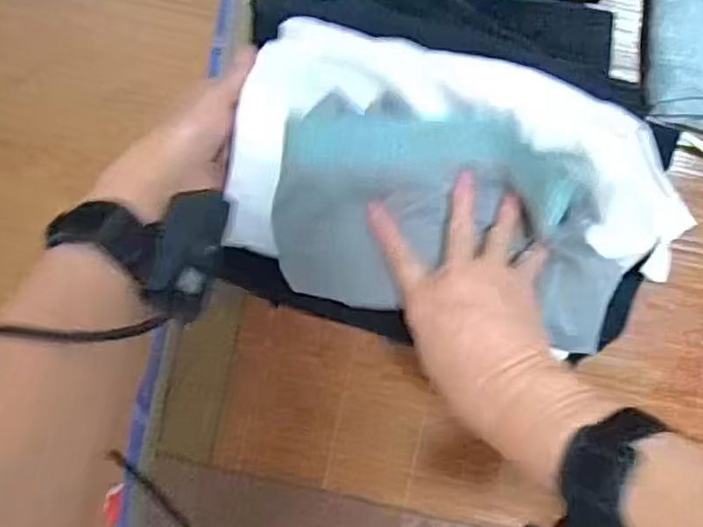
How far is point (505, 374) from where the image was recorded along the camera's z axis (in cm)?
37.4

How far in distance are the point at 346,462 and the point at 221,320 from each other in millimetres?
154

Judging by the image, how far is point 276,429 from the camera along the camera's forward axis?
59.3 cm

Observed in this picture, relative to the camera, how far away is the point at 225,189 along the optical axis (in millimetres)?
475

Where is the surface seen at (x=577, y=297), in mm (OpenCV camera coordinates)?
(155, 23, 457)

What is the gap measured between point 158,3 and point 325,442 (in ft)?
2.895

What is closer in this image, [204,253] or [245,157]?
[204,253]

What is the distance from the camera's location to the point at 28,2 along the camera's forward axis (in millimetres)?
1148

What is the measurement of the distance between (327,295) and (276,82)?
0.483ft

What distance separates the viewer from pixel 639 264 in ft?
1.505

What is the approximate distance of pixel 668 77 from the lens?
1.497ft

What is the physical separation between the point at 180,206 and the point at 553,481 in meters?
0.246

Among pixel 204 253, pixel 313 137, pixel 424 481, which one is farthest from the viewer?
pixel 424 481

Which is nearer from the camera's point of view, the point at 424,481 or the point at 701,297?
the point at 701,297

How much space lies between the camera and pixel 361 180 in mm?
442

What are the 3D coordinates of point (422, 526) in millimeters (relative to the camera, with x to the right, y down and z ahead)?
(61, 210, 579)

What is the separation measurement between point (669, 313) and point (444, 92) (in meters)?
0.262

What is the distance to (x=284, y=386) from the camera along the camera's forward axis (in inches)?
23.31

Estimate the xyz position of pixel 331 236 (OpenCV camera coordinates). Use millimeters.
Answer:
(-12, -19, 465)

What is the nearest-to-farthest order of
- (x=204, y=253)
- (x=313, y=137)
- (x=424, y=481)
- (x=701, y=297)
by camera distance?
1. (x=204, y=253)
2. (x=313, y=137)
3. (x=701, y=297)
4. (x=424, y=481)

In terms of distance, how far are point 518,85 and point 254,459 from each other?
369 millimetres

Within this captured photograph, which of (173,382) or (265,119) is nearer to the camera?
(265,119)

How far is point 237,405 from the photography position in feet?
1.946
